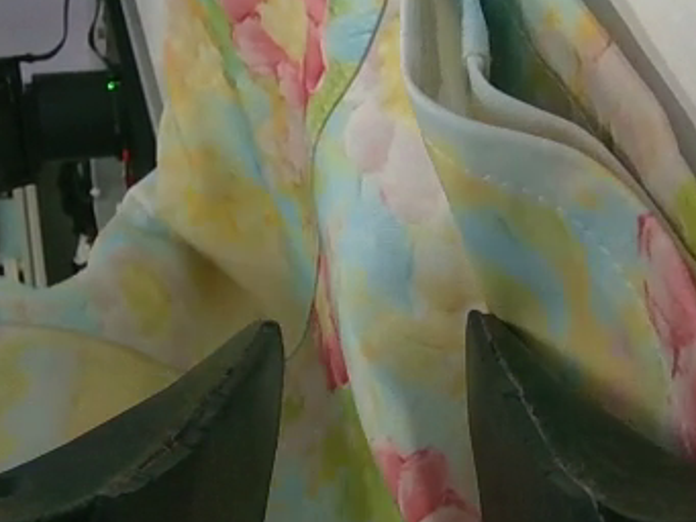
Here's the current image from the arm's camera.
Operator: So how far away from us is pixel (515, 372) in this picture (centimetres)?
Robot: ~10.5 centimetres
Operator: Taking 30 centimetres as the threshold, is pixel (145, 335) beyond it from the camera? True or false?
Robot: False
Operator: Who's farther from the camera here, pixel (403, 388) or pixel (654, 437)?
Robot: Pixel (403, 388)
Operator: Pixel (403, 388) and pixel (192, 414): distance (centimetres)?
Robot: ~6.8 centimetres
